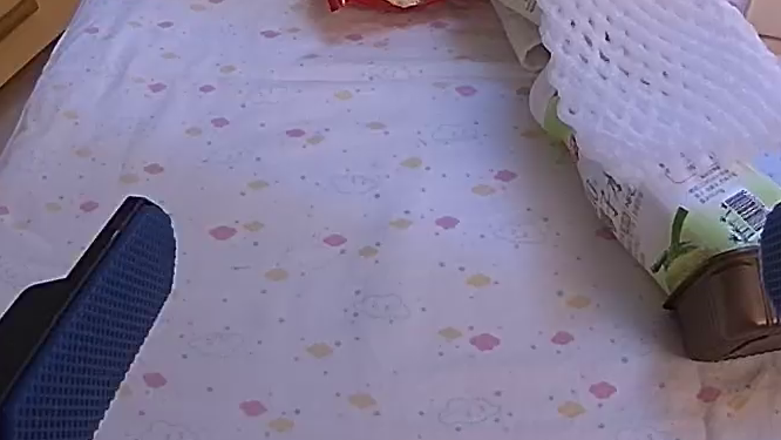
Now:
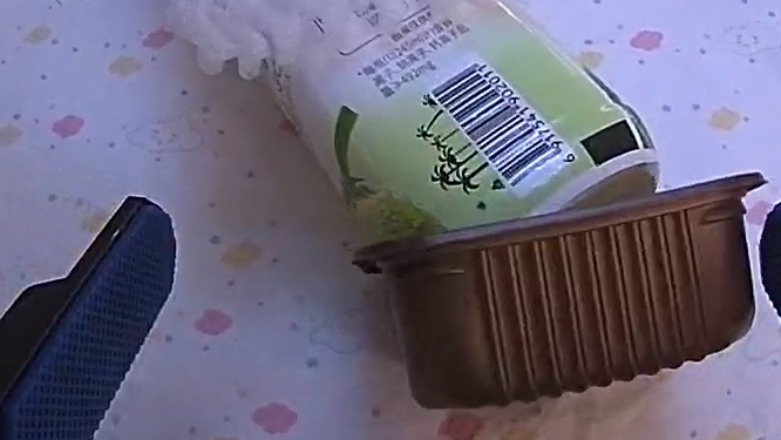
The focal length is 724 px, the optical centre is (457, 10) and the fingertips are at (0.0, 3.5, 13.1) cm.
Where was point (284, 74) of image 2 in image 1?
[642, 193]
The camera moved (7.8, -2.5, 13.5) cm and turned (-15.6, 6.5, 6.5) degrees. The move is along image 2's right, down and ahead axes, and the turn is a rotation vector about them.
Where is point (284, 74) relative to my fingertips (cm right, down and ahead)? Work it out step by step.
Match in image 1: (642, 193)
Lens distortion: too large to triangulate
Estimated depth ≈ 14.6 cm
Right of the camera = (x - centre x) · depth / focal length = (284 - 457) · 14.6 / 724 = -3.5 cm
Down from the camera = (y - centre y) · depth / focal length = (74 - 10) · 14.6 / 724 = 1.3 cm
From the fingertips = (right, down, depth) - fingertips = (-3.5, 1.3, 14.6) - (0.0, 3.5, 13.1) = (-3.5, -2.2, 1.5) cm
Is that point where the fingertips would close? no
